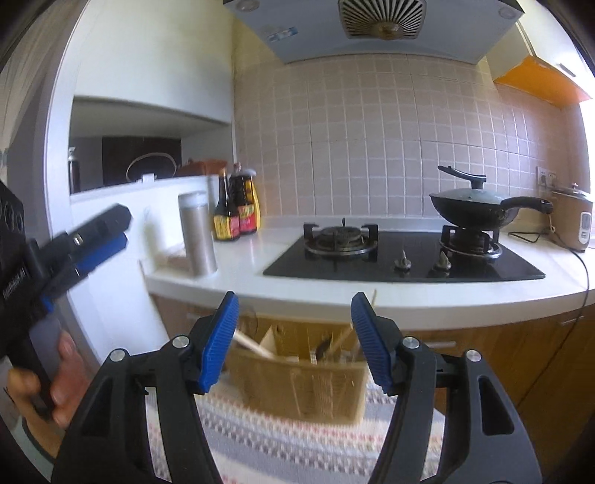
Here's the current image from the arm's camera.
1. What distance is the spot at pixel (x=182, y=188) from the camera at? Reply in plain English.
Looking through the camera, the spot at pixel (x=182, y=188) is about 68.1 centimeters away.
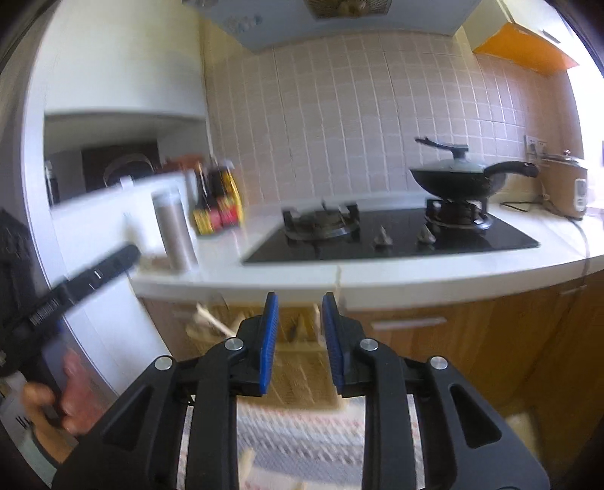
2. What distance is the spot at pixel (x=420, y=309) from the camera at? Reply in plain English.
Looking through the camera, the spot at pixel (x=420, y=309) is about 35.6 centimeters away.
